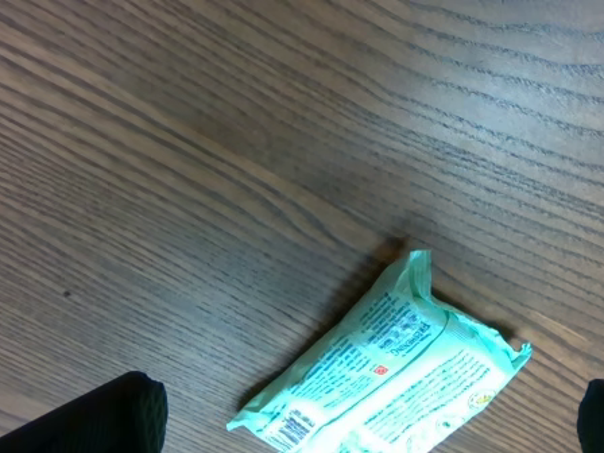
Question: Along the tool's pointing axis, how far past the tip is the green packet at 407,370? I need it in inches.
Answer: Roughly 2.7 inches.

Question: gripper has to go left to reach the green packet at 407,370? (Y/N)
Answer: N

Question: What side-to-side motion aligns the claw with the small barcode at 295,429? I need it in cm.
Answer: 3.2 centimeters to the left, more or less.

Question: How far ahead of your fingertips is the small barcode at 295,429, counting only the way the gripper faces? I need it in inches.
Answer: Around 2.8 inches forward.

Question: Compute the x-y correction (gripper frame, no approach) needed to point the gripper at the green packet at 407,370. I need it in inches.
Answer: Move the gripper 0.7 inches to the right and 2.1 inches down.

